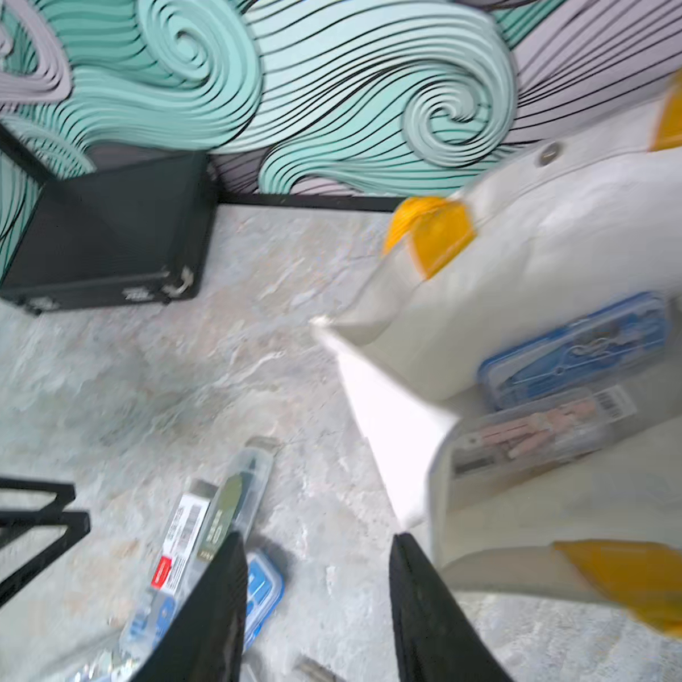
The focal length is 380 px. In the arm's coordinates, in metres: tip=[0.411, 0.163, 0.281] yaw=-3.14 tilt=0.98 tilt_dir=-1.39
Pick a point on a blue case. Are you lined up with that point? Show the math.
Blue case: at (576, 348)
Going straight down, the gripper lands at: (391, 559)
Error right in the image ≈ 0.164 m
Error up in the image ≈ 0.141 m
Image right, in the arm's axes = (cos(yaw), sin(yaw)) = (cos(-3.14), sin(-3.14)) = (-1.000, -0.002)
Image up, in the arm's axes = (-sin(yaw), cos(yaw)) = (0.002, -1.000)
Move = error right * image right + error up * image up = 0.164 * (-1.000, -0.002) + 0.141 * (0.002, -1.000) = (-0.164, -0.141) m
Goal = tip + move = (0.411, 0.163) + (-0.164, -0.141) = (0.247, 0.022) m
Distance to move = sqrt((-0.164)^2 + (-0.141)^2) = 0.216 m
Lined up (within 0.02 m)? 0.216 >= 0.02, so no
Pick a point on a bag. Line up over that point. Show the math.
Bag: at (582, 237)
Going straight down, the gripper lands at: (391, 559)
Error right in the image ≈ 0.146 m
Error up in the image ≈ 0.168 m
Image right, in the arm's axes = (cos(yaw), sin(yaw)) = (cos(-3.14), sin(-3.14)) = (-1.000, -0.002)
Image up, in the arm's axes = (-sin(yaw), cos(yaw)) = (0.002, -1.000)
Move = error right * image right + error up * image up = 0.146 * (-1.000, -0.002) + 0.168 * (0.002, -1.000) = (-0.146, -0.168) m
Goal = tip + move = (0.411, 0.163) + (-0.146, -0.168) = (0.265, -0.005) m
Distance to move = sqrt((-0.146)^2 + (-0.168)^2) = 0.223 m
Lined up before moving (within 0.02 m)? 0.223 >= 0.02, so no
